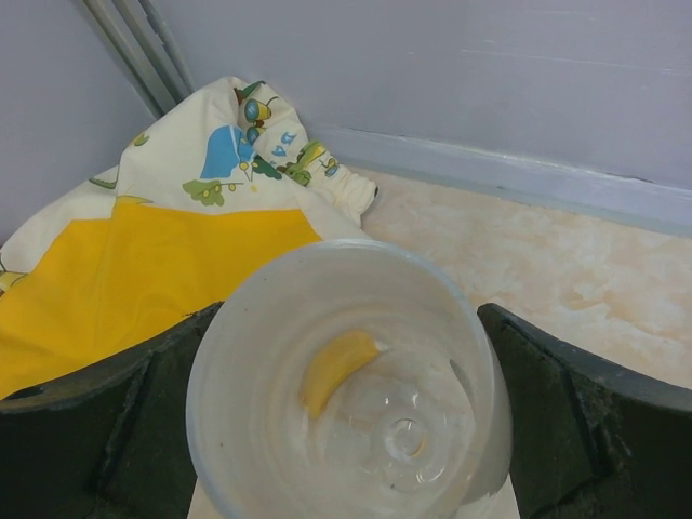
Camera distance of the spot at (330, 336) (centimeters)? Approx. 13.1 cm
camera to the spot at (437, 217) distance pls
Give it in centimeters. Approx. 30.8 cm
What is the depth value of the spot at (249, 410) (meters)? Approx. 0.115 m
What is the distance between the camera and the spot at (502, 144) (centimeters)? Approx. 31.5 cm
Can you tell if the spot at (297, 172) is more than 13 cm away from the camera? Yep
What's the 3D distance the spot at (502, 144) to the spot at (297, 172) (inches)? Approx. 6.1 in
